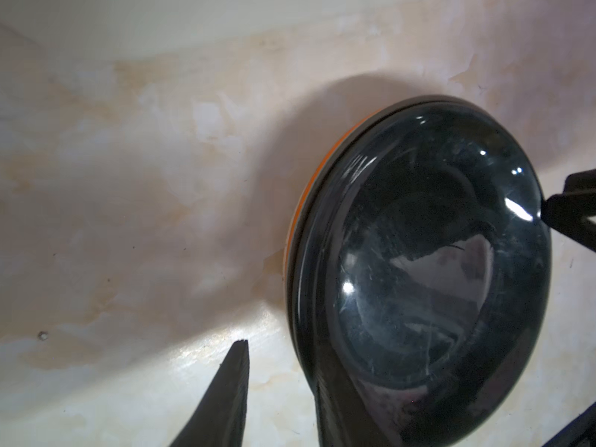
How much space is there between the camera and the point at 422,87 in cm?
15.1

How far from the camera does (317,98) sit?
0.128 meters

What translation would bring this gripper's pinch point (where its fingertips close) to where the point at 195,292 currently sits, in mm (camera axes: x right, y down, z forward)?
(-41, -16, 22)

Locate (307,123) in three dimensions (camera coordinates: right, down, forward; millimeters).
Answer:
(5, -49, 128)

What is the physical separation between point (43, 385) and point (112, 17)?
147 mm

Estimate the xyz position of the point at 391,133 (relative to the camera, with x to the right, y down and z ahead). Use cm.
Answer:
(3.7, -3.4, 10.3)

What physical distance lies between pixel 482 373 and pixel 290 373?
0.103 m

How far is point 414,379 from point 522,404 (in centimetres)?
15.3

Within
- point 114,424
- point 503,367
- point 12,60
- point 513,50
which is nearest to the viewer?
point 12,60

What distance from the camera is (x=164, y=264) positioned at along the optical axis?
0.112 meters

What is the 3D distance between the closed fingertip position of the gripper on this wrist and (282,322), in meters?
0.041

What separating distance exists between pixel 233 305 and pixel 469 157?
13.4 cm

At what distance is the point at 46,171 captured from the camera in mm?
91

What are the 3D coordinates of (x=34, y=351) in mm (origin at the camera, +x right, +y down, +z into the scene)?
(-110, 50, 97)

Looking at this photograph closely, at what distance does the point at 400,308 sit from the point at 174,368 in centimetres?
11.4

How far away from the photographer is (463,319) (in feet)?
0.477

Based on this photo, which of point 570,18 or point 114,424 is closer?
point 114,424

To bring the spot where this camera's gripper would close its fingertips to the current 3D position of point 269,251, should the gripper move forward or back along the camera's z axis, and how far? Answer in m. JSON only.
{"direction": "forward", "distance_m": 0.033}

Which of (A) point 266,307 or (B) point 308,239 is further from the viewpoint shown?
(A) point 266,307

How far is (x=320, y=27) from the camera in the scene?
12.5 centimetres

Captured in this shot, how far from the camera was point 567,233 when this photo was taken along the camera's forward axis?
13.9 centimetres

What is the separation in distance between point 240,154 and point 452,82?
0.454ft

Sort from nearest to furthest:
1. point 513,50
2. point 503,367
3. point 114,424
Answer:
1. point 114,424
2. point 503,367
3. point 513,50

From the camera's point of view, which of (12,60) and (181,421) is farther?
(181,421)

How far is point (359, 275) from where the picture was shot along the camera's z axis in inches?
4.81

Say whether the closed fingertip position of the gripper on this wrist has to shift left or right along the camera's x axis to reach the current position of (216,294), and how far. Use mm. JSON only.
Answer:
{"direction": "left", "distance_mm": 32}

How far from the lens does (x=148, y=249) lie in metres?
0.108
